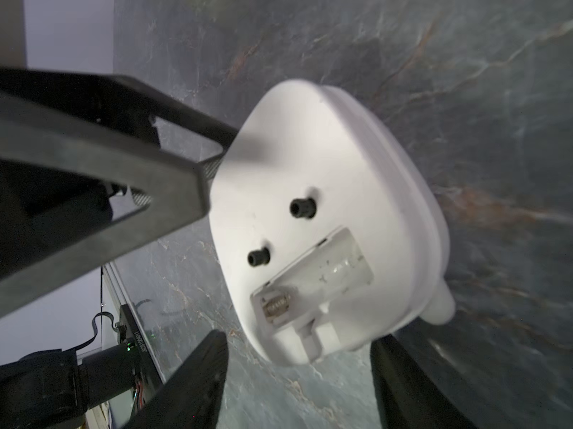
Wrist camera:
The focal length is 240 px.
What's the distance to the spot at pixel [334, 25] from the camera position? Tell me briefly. 11 centimeters from the camera.
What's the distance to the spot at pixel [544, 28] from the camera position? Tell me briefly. 6 centimeters from the camera.
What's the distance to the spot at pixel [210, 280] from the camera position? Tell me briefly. 21 centimeters from the camera.
